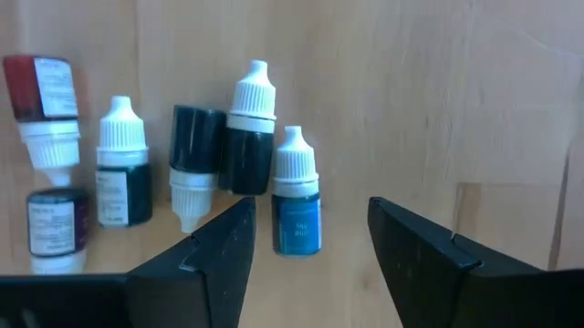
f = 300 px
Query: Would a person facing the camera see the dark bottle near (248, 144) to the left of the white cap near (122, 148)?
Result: yes
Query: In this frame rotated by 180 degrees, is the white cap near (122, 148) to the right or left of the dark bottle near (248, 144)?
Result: right
